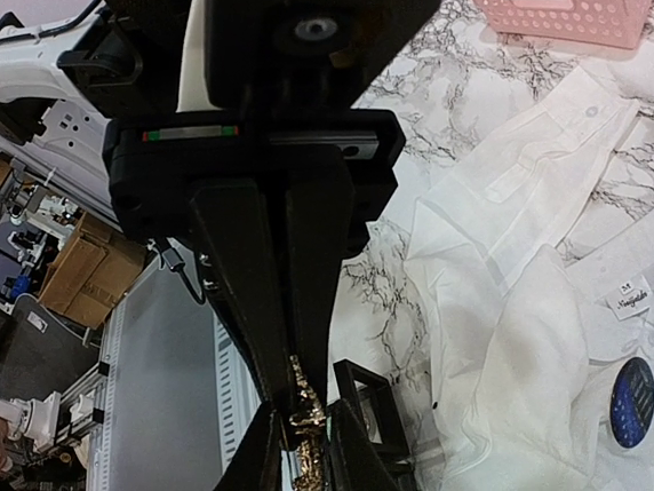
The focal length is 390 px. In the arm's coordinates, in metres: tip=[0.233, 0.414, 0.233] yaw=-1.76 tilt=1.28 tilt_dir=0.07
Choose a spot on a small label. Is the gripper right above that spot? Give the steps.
Small label: at (629, 301)
Where the gripper would land: (303, 416)
Offset right in the picture ≈ 0.114 m
Offset up in the picture ≈ 0.060 m
Picture right, in the arm's axes = (cos(yaw), sin(yaw)) = (cos(-1.76), sin(-1.76)) = (-0.188, -0.982)
Picture up, in the arm's axes = (-sin(yaw), cos(yaw)) = (0.982, -0.188)
Move = offset right × picture right + offset up × picture up = 0.114 × (-0.188, -0.982) + 0.060 × (0.982, -0.188) = (0.037, -0.123) m
New position = tip + move = (0.233, 0.414) + (0.037, -0.123) = (0.270, 0.291) m
Distance to move = √(0.037² + (-0.123)²) = 0.128 m
Lined up (within 0.02 m)? 0.128 ≥ 0.02, so no
